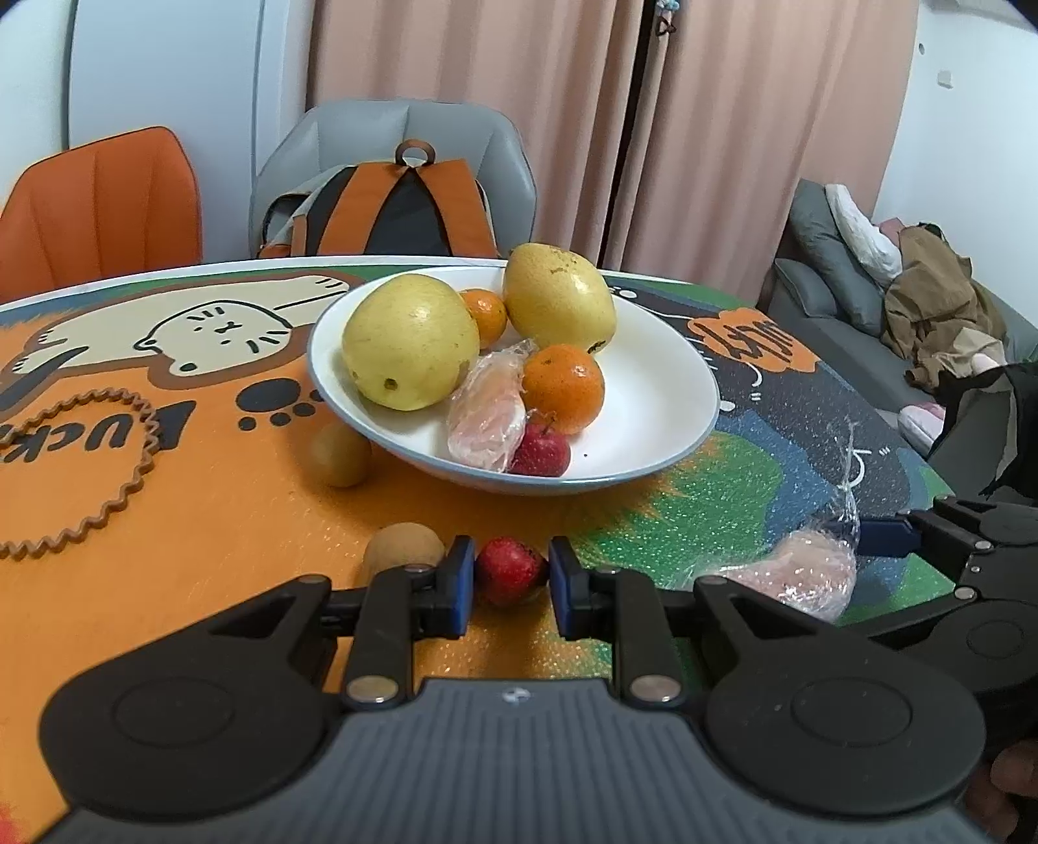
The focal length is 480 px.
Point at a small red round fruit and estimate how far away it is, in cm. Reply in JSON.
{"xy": [510, 569], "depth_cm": 14.1}
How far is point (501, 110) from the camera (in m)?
1.211
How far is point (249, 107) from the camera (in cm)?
69.9
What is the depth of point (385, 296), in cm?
20.1
